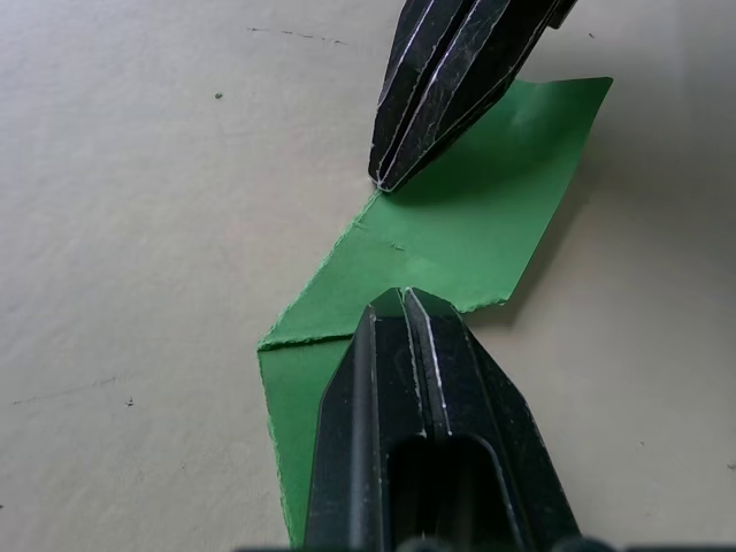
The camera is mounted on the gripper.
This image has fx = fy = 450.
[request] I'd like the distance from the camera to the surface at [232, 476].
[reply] About 3.4 in from the camera.
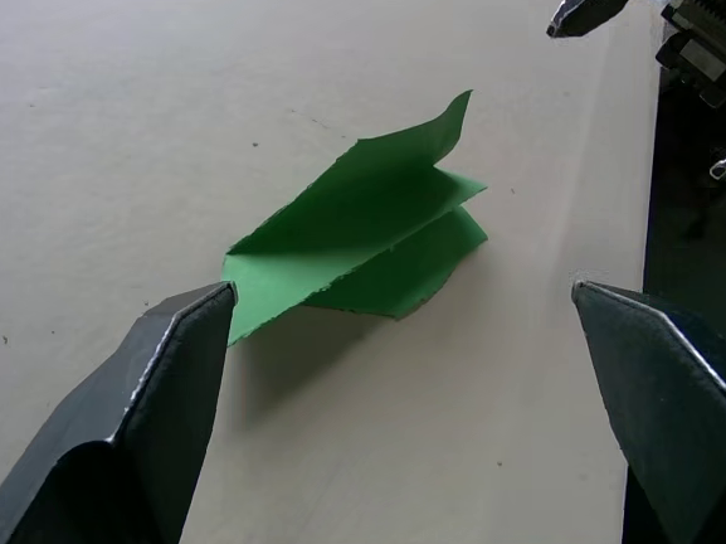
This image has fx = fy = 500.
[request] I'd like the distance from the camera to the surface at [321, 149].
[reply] About 9.0 in from the camera.
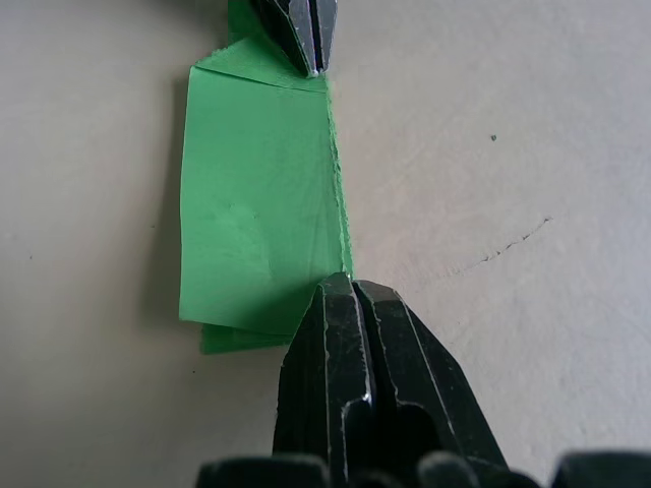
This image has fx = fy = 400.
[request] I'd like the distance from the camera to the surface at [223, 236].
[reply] About 4.2 in from the camera.
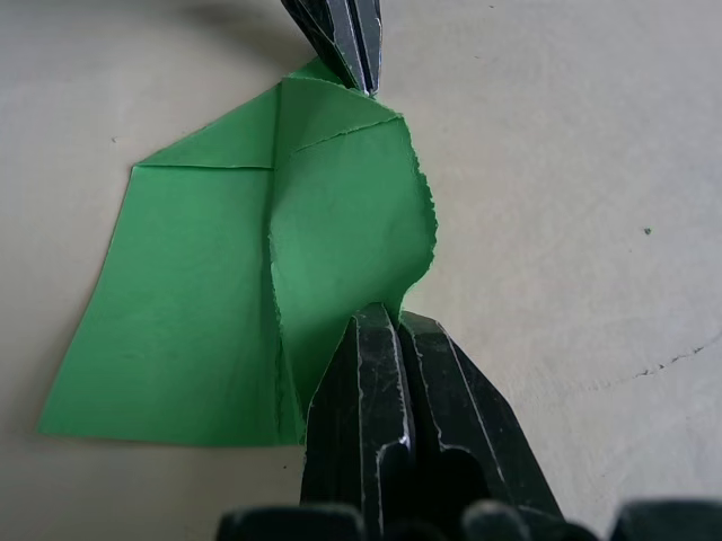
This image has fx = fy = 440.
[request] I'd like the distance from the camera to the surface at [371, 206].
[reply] About 4.5 in from the camera.
